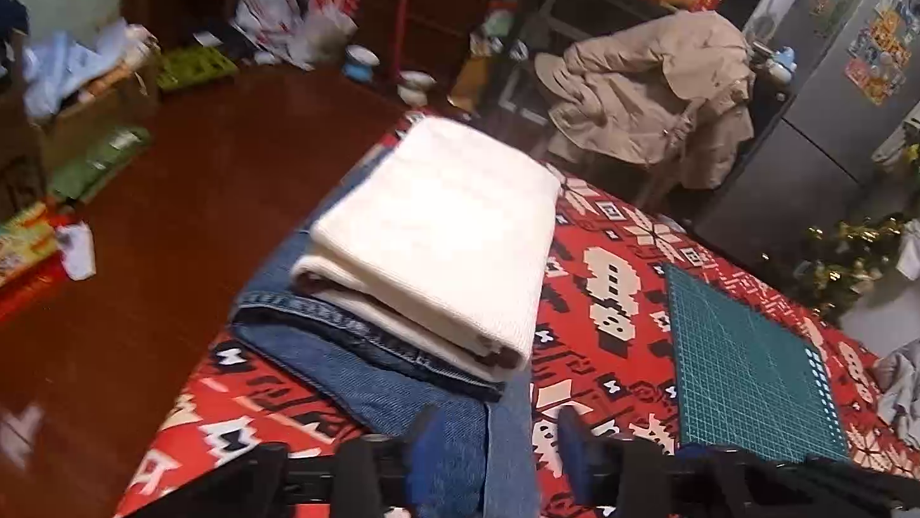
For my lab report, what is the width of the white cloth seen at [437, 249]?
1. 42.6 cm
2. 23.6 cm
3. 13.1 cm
3

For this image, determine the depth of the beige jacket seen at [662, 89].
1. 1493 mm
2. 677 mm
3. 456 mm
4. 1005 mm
4

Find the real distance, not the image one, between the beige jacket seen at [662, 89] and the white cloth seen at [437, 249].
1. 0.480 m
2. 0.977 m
2

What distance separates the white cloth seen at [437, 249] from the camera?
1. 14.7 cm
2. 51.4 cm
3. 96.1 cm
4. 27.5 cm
4

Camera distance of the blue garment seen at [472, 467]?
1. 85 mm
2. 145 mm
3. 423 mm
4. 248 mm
4

